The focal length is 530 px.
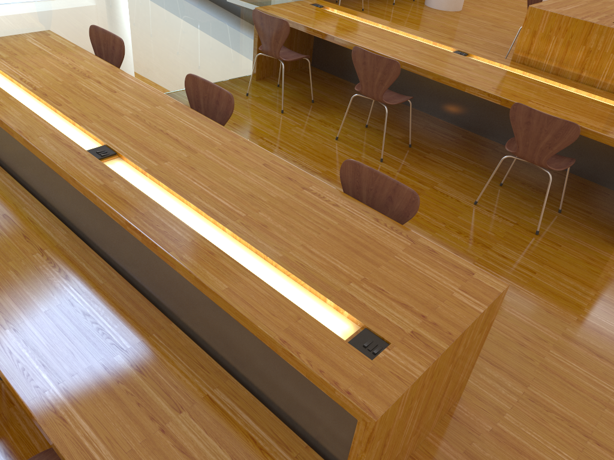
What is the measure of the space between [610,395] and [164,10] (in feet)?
12.0

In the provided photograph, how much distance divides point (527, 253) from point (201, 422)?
213 centimetres

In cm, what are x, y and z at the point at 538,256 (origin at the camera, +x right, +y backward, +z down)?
(129, -297, 15)

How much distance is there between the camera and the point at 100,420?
1573 mm

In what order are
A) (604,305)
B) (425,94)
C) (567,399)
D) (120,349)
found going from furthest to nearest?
(425,94) → (604,305) → (567,399) → (120,349)

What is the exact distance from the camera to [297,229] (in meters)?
1.92

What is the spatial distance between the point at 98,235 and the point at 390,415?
1.37m

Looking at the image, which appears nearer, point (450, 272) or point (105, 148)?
point (450, 272)

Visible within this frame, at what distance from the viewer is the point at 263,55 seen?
15.1ft

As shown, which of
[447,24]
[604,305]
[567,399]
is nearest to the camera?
[567,399]

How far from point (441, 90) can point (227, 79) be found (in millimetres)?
1811

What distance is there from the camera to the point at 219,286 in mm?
1636

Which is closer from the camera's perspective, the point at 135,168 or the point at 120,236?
the point at 120,236

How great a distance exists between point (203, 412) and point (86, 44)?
2.96 metres

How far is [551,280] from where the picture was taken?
9.22 feet

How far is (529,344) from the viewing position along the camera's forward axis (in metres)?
2.41

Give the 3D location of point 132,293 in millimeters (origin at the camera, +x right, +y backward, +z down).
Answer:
(-661, -2012, 239)

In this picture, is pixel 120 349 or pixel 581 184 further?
pixel 581 184

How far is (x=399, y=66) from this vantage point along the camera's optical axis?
331cm

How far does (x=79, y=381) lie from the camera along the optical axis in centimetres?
167

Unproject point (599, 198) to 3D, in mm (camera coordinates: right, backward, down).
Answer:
(1971, -3578, -212)

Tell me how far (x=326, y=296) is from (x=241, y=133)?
241 cm

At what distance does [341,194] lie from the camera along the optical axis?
7.01 ft
